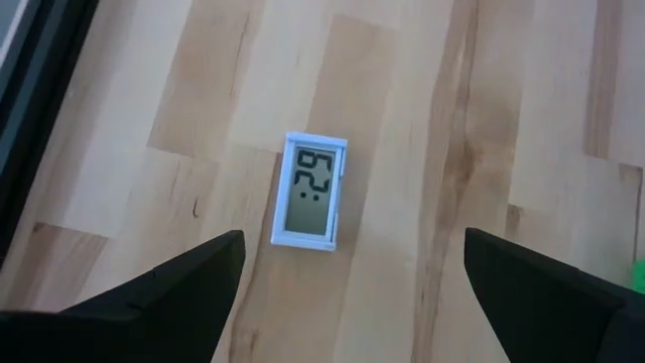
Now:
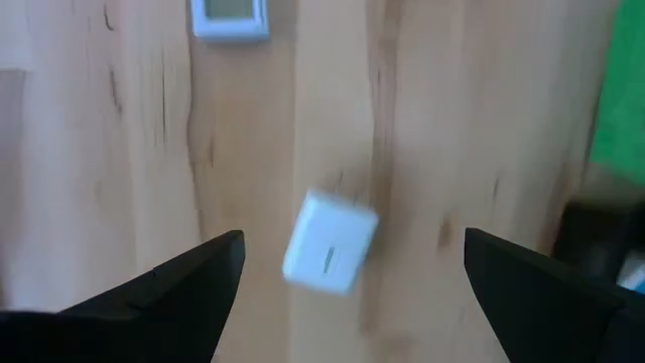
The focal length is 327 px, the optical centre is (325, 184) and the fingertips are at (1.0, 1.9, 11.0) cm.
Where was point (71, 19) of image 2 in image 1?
[164, 203]
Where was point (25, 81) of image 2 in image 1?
[104, 246]
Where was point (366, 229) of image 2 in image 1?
out of view
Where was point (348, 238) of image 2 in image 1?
out of view
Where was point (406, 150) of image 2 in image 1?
out of view
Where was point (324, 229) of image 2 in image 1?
out of view
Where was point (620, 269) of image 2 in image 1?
out of view
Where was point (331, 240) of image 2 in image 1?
out of view
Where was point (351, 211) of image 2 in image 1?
out of view
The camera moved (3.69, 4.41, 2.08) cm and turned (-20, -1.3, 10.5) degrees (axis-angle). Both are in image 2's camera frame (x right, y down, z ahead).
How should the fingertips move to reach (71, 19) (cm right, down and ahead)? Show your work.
Same point in image 1: (164, 203)
Lens distortion: small
With the camera's turn undone = (164, 203) rotated by (20, 1.3, -10.5) degrees = (165, 117)
Disparity in y = 117 - 19 = 98 px
Pixels from centre = 117 - 184 = -67 px
Depth = (focal length * move down - pixels from centre * move ahead) / disparity = (327 * 4.41 - (-67) * 2.08) / 98 = (1442.07 - (-139.36)) / 98 = 1581.43 / 98 = 16.1 cm
Right of the camera ~ -12.7 cm
Down from the camera ~ -8.2 cm
Offset = (right, down, depth) - fingertips = (-12.7, -8.2, 16.1) - (1.0, 1.9, 11.0) = (-13.7, -10.1, 5.1) cm
Is that point where the fingertips would close? no
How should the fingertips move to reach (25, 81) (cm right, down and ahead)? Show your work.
Same point in image 1: (104, 246)
Lens distortion: small
With the camera's turn undone = (104, 246) rotated by (20, 1.3, -10.5) degrees = (124, 169)
Disparity in x = 124 - 25 = 99 px
Pixels from centre = 124 - 325 = -201 px
Depth = (focal length * move right - pixels from centre * move ahead) / disparity = (327 * 3.69 - (-201) * 2.08) / 99 = (1206.63 - (-418.08)) / 99 = 1624.71 / 99 = 16.4 cm
Right of the camera ~ -15.2 cm
Down from the camera ~ -5.3 cm
Offset = (right, down, depth) - fingertips = (-15.2, -5.3, 16.4) - (1.0, 1.9, 11.0) = (-16.2, -7.2, 5.4) cm
Is that point where the fingertips would close? no
